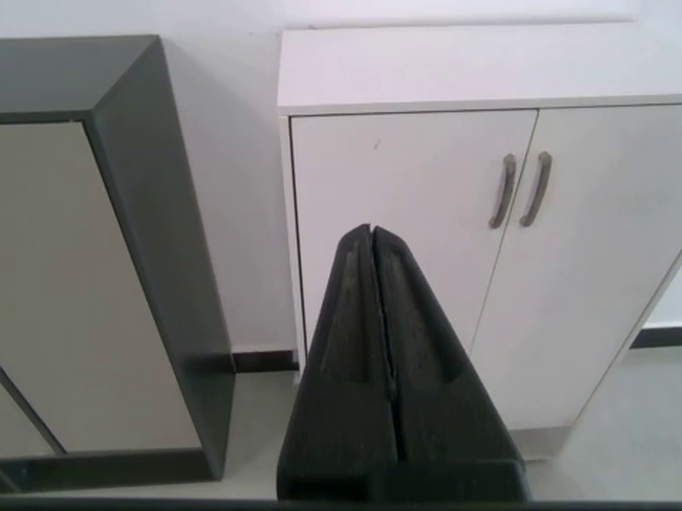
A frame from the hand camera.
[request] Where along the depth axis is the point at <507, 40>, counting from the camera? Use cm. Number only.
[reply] 58
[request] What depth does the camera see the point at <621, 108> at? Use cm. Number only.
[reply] 45
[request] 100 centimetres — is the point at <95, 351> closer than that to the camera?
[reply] yep
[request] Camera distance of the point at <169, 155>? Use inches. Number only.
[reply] 25
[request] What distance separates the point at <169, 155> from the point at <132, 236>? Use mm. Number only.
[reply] 169
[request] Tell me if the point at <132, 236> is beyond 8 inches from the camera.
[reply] yep
